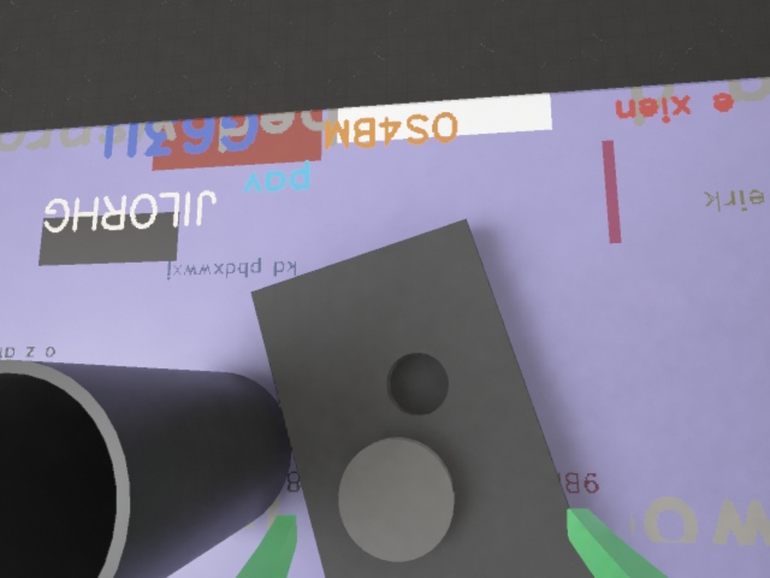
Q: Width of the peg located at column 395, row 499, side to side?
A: 41 mm
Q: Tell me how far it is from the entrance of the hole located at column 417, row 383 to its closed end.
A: 11 mm
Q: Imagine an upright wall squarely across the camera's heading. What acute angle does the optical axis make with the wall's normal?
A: 77°
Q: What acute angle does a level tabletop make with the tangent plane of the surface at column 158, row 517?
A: 90°
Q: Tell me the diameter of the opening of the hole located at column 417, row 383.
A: 24 mm
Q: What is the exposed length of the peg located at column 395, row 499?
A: 9 mm
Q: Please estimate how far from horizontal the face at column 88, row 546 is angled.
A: 90°
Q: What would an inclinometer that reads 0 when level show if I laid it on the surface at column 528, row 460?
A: 0°
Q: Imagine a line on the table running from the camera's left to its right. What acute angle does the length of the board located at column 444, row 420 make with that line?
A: 73°
